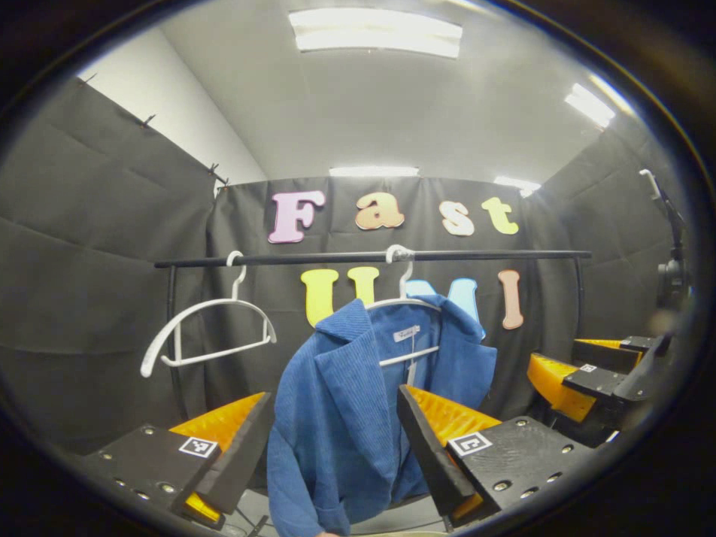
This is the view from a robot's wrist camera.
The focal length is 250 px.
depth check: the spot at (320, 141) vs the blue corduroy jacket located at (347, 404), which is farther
The spot at (320, 141) lies farther out.
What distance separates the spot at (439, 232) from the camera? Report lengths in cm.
Estimated at 107.3 centimeters.
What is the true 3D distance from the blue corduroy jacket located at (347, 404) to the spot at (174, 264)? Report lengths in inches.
Close to 17.6 inches.
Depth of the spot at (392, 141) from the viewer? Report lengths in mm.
About 2204 millimeters.
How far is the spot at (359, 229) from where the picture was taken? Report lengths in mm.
The camera is 1148 millimeters from the spot at (359, 229).
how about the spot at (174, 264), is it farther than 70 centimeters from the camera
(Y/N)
N
